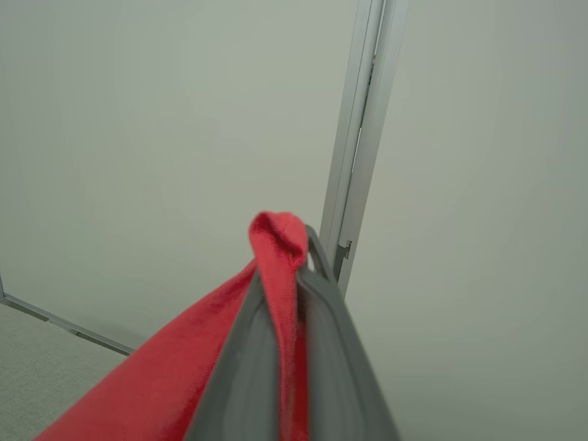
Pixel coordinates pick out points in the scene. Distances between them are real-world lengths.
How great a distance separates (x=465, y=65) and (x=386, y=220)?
0.246 metres

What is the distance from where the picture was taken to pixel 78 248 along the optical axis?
741 mm

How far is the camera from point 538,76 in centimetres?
37.6

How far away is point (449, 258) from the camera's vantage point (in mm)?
472

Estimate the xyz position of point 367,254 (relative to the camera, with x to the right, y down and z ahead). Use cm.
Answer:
(12.5, 5.8, 51.5)

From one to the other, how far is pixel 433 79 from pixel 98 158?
0.667 meters

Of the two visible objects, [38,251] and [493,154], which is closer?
[493,154]

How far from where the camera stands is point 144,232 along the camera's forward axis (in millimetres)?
658

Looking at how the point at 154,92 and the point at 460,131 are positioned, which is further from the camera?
the point at 154,92

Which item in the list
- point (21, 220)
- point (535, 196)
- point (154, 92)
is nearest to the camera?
point (535, 196)

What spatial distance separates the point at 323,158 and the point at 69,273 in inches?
29.05

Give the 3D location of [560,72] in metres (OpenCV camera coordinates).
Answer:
(0.344, -0.192, 0.368)

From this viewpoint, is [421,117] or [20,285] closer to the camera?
[421,117]

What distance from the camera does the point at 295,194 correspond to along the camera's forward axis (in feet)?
1.736

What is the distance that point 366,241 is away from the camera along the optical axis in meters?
0.509

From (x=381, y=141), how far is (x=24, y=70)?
2.616 feet

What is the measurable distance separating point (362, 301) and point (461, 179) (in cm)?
26.3

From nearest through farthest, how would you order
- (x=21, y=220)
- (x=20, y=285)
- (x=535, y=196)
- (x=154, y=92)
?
(x=535, y=196) → (x=154, y=92) → (x=21, y=220) → (x=20, y=285)

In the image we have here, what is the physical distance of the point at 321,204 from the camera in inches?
20.45

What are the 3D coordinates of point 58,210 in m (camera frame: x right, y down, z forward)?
(-0.581, -0.025, 0.729)

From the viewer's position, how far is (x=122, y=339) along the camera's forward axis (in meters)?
0.780

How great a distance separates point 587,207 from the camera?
39.6 cm

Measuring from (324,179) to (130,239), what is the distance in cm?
46.7
